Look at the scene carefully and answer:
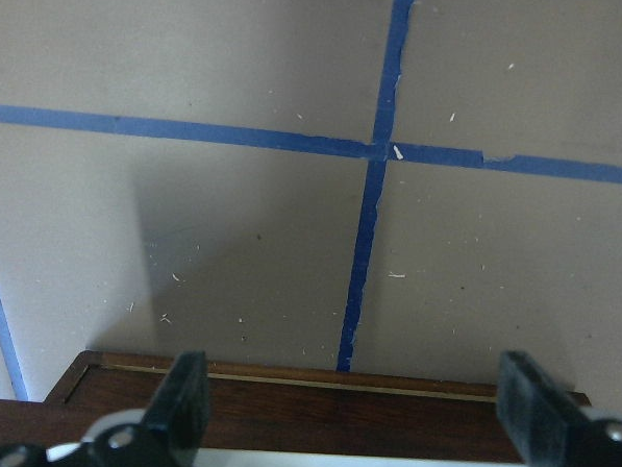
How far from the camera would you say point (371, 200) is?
27.3 centimetres

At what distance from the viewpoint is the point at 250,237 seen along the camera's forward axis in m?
0.290

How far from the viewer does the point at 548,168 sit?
0.843 ft

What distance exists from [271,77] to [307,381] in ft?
0.638

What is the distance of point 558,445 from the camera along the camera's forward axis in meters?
0.099

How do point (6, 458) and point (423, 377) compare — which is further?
point (423, 377)

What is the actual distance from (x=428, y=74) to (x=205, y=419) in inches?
7.34

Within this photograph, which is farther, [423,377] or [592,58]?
[423,377]

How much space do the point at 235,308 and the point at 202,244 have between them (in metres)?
0.050

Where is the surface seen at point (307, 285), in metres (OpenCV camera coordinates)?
(-0.002, 0.032, 0.303)

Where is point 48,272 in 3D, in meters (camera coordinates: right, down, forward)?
(-0.168, 0.025, 0.313)

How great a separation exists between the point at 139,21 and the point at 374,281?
0.625 feet

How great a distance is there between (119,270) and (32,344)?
0.326ft

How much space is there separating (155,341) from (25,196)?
123 millimetres

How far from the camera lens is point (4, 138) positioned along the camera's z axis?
0.890 ft

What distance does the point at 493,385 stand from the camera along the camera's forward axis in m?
0.328

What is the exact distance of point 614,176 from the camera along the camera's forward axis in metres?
0.257

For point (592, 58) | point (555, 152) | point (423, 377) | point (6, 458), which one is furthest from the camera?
point (423, 377)

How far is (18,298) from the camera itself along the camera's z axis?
325 millimetres

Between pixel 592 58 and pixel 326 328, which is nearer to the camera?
pixel 592 58

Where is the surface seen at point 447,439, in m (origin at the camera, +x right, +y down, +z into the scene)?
(0.081, 0.122, 0.286)

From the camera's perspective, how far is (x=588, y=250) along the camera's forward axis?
0.278 meters

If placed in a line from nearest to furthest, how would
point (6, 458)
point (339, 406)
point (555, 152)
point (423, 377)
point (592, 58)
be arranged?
point (6, 458) < point (592, 58) < point (555, 152) < point (339, 406) < point (423, 377)
